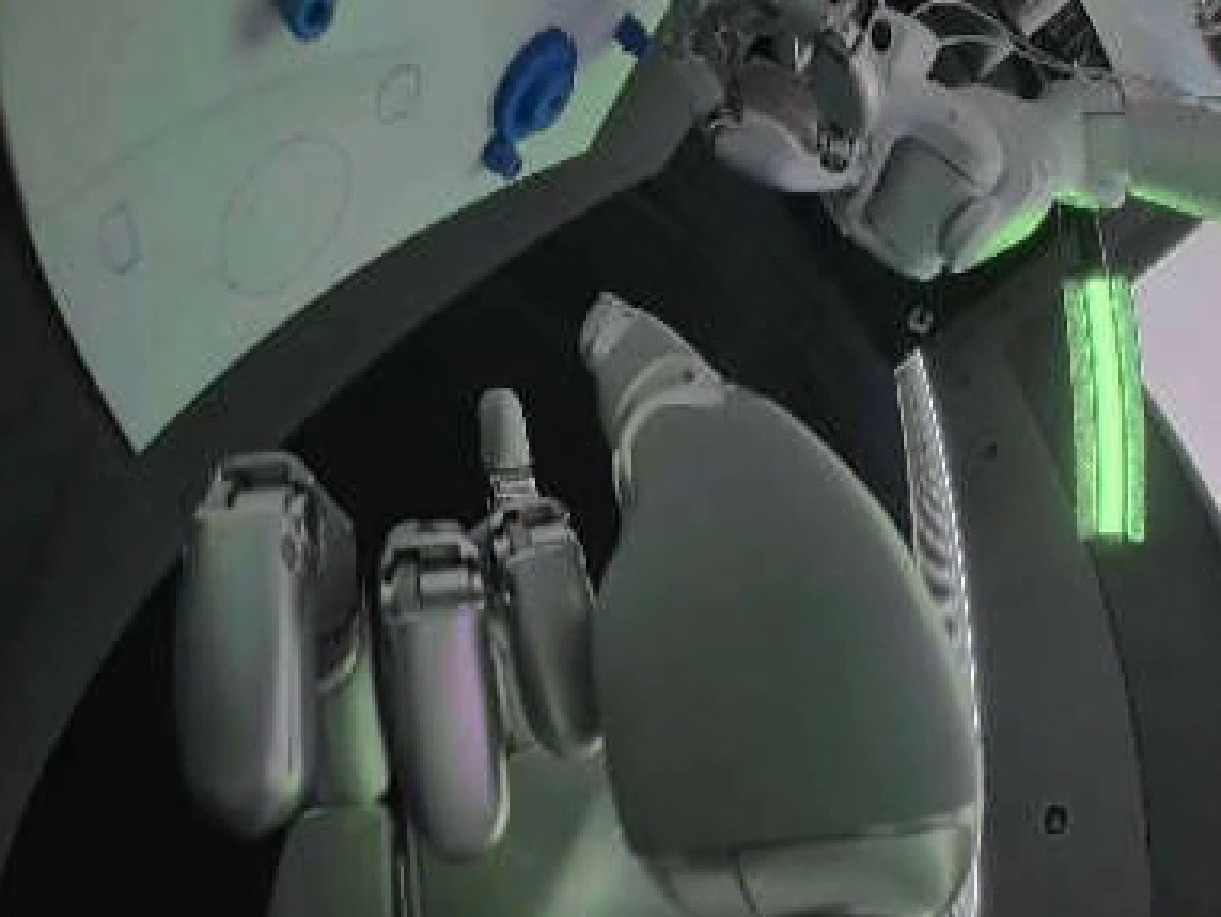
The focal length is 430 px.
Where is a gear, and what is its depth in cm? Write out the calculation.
Position in the image: (536, 88)
Opposite edges: (494, 171), (563, 33)
Size in the image = √((563 − 494)² + (171 − 33)²) = 154 px
Real size ≈ 7.8 cm
Distance = focal length × real size / size in the image = 430 × 7.8 / 154 = 21.8 cm
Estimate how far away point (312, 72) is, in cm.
9.6
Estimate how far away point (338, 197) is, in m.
0.151
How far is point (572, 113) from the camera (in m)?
0.289
